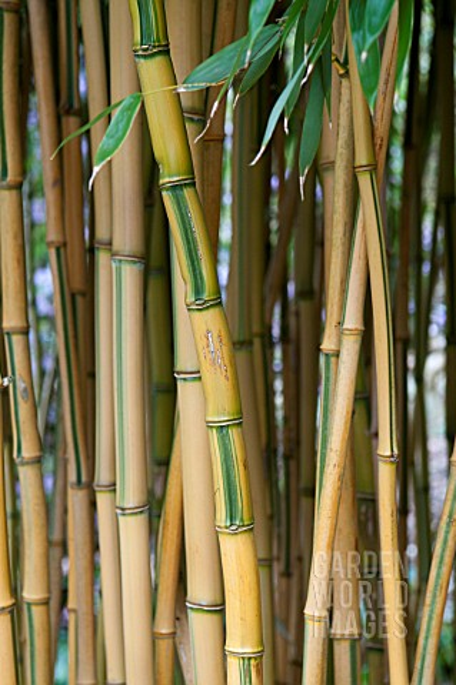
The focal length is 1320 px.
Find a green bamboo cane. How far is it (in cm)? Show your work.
Position in the image: (383, 374)
Opposite edges: (349, 32), (400, 682)
Size in pixels = √((400 − 349)² + (682 − 32)²) = 652 px
True size ≈ 60.0 cm
Depth = focal length × true size ÷ size in pixels = 1320 × 60.0 ÷ 652 = 121.5 cm
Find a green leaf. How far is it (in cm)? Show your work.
Position in the image: (312, 126)
Opposite edges: (302, 193), (319, 63)
Size in pixels = √((319 − 302)² + (193 − 63)²) = 131 px
True size ≈ 12.0 cm
Depth = focal length × true size ÷ size in pixels = 1320 × 12.0 ÷ 131 = 120.9 cm
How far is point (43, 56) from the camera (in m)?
1.471
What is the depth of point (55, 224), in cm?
149.0
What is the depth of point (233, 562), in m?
1.209
